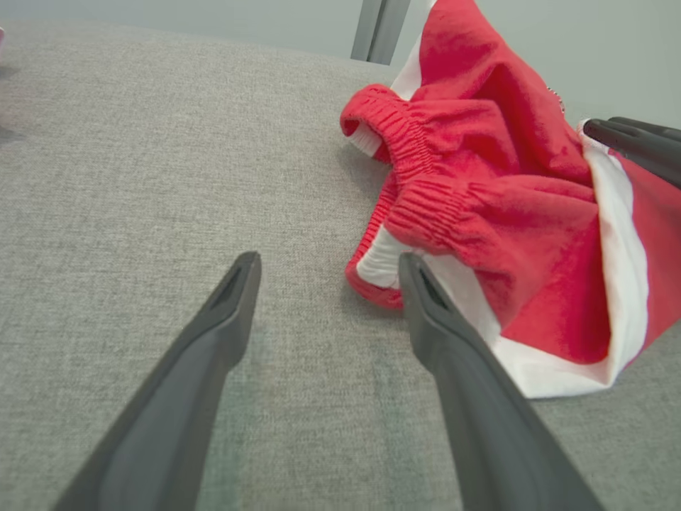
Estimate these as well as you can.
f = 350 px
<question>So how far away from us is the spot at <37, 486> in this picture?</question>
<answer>0.088 m</answer>
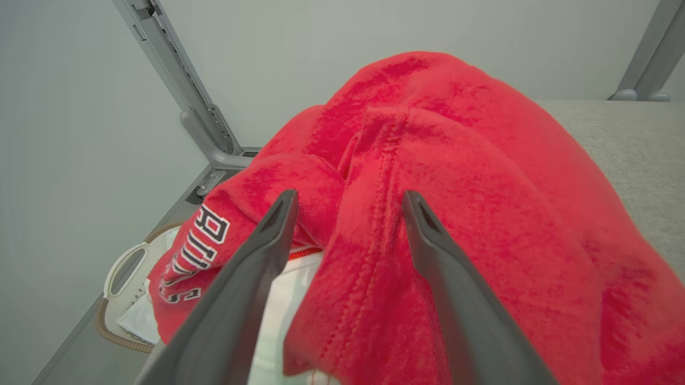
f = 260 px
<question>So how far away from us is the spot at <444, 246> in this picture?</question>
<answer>0.076 m</answer>
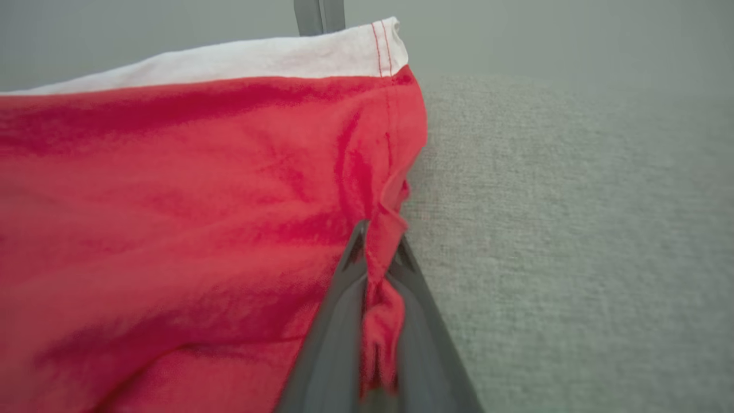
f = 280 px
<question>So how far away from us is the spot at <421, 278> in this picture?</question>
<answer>0.076 m</answer>
